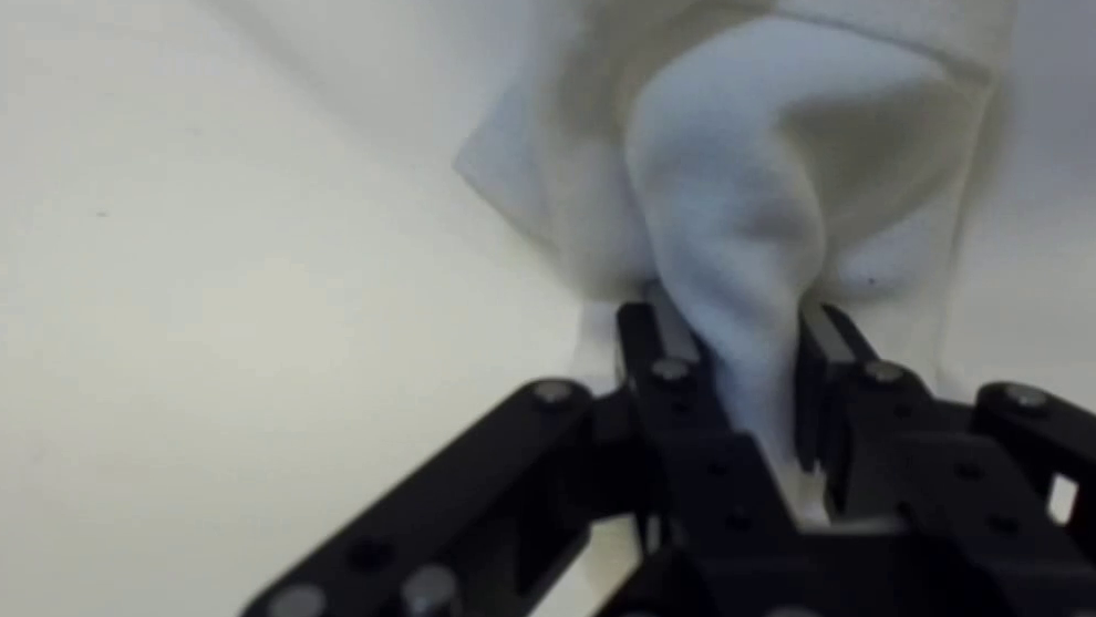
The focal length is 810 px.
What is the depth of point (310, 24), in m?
0.172
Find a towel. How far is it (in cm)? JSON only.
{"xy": [724, 136], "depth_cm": 14.6}
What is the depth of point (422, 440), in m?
0.220
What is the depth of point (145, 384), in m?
0.221
